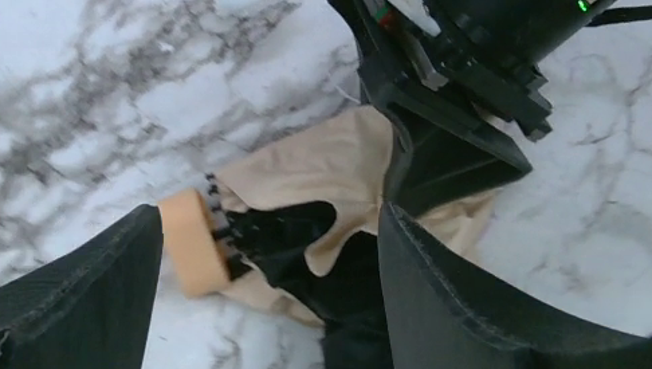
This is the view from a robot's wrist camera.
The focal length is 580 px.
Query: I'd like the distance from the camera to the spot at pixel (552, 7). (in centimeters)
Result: 21.3
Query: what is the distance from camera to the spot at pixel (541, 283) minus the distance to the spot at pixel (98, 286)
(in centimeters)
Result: 23.3
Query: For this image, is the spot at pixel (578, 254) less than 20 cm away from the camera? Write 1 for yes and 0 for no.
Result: 0
